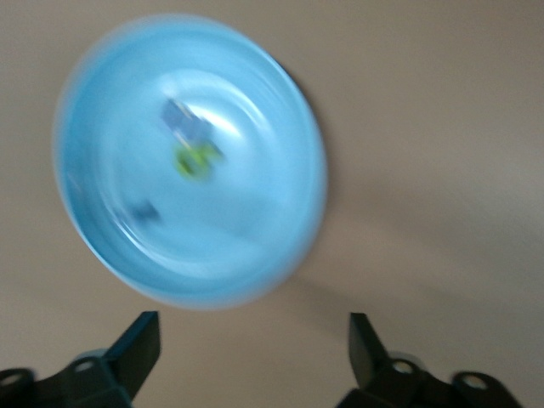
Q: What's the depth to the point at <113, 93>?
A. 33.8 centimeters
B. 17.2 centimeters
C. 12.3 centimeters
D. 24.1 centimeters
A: D
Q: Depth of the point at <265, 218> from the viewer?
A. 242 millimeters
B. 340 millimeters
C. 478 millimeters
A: A
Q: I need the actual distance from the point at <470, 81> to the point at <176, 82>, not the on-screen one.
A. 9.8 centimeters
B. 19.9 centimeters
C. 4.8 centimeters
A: B
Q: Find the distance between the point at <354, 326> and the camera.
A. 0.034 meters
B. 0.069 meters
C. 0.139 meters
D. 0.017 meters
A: C
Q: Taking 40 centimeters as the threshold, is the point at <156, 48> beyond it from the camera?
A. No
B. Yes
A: A
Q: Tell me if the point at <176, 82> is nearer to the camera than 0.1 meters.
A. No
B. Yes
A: A
